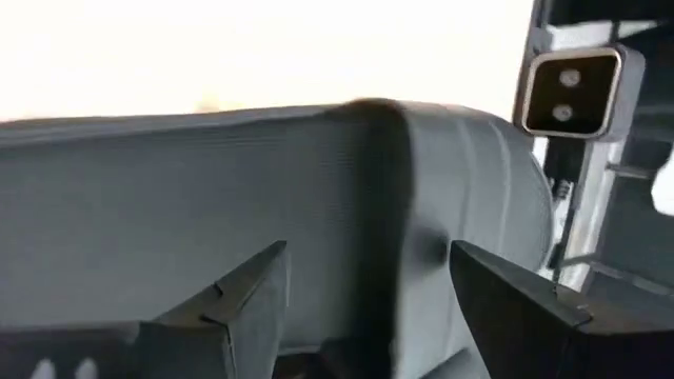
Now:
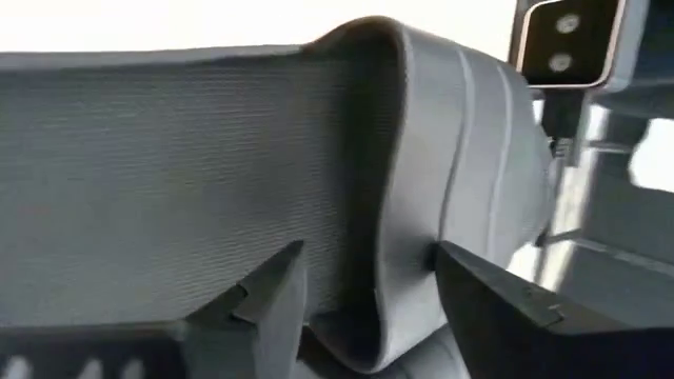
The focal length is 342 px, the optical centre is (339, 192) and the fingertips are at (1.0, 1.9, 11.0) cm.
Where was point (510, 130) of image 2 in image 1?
[510, 180]
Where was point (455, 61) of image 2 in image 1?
[454, 130]
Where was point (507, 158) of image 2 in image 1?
[509, 199]
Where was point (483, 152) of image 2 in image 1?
[488, 195]
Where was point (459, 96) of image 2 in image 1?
[458, 160]
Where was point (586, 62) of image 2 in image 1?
[586, 115]
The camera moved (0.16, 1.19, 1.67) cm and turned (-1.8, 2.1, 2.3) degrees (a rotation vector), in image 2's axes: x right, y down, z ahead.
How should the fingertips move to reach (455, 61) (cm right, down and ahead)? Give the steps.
Match in image 1: (454, 130)
Lens distortion: small
Corrected for the turn = (454, 130) rotated by (1.8, -2.1, -2.3) degrees = (438, 115)
Shift in y = 115 - 61 = 54 px
Pixels from centre = 115 - 192 = -77 px
Depth = (focal length * move down - pixels from centre * move ahead) / shift = (342 * 1.19 - (-77) * 1.67) / 54 = (406.98 - (-128.59)) / 54 = 535.57 / 54 = 9.9 cm
Right of the camera = (x - centre x) * depth / focal length = (455 - 339) * 9.9 / 342 = 3.4 cm
Down from the camera = (y - centre y) * depth / focal length = (61 - 192) * 9.9 / 342 = -3.8 cm
Offset = (right, down, depth) - fingertips = (3.4, -3.8, 9.9) - (1.0, 1.9, 11.0) = (2.4, -5.7, -1.1) cm
Between the fingers? no
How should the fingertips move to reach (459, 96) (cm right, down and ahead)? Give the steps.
Match in image 1: (458, 160)
Lens distortion: small
Corrected for the turn = (458, 160) rotated by (1.8, -2.1, -2.3) degrees = (443, 145)
Shift in y = 145 - 96 = 49 px
Pixels from centre = 145 - 192 = -47 px
Depth = (focal length * move down - pixels from centre * move ahead) / shift = (342 * 1.19 - (-47) * 1.67) / 49 = (406.98 - (-78.49)) / 49 = 485.47 / 49 = 9.9 cm
Right of the camera = (x - centre x) * depth / focal length = (459 - 339) * 9.9 / 342 = 3.5 cm
Down from the camera = (y - centre y) * depth / focal length = (96 - 192) * 9.9 / 342 = -2.8 cm
Offset = (right, down, depth) - fingertips = (3.5, -2.8, 9.9) - (1.0, 1.9, 11.0) = (2.5, -4.7, -1.1) cm
Between the fingers? no
